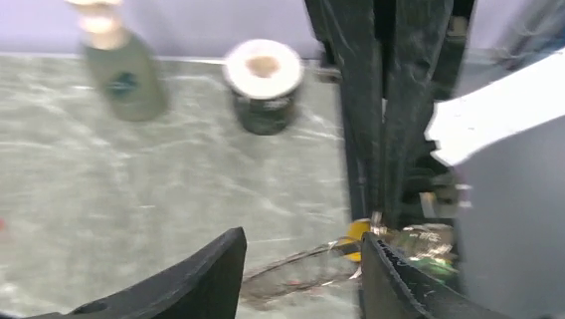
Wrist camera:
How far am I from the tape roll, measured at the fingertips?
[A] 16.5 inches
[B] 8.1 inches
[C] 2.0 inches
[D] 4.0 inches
[A] 16.5 inches
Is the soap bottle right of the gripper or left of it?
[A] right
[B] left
[B] left
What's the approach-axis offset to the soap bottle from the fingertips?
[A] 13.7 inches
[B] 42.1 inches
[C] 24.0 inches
[A] 13.7 inches
